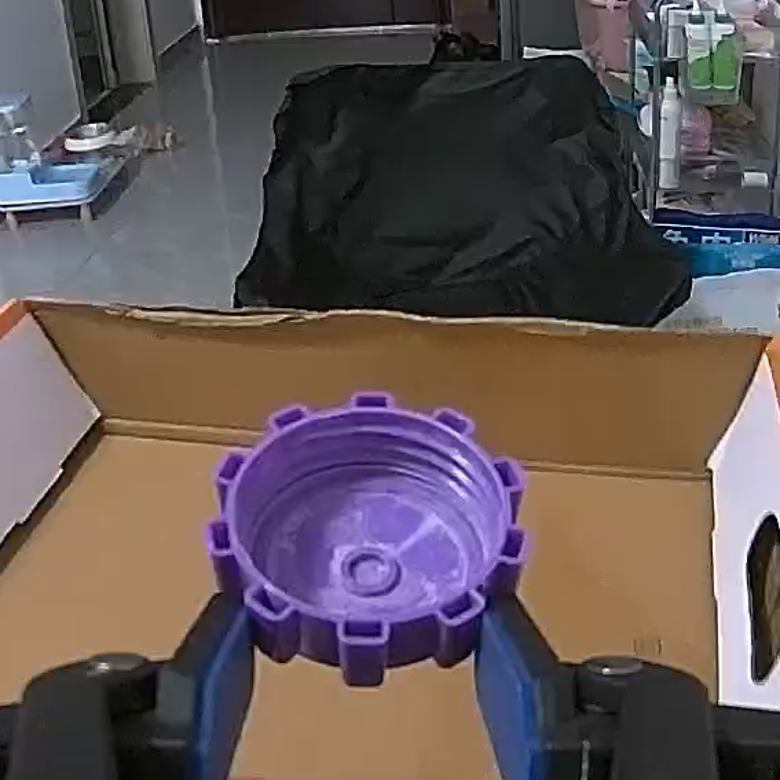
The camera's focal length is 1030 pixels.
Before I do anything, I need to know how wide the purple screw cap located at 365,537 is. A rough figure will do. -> roughly 5 centimeters
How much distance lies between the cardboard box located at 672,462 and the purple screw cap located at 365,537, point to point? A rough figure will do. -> roughly 28 centimeters
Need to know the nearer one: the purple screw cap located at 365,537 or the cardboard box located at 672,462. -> the purple screw cap
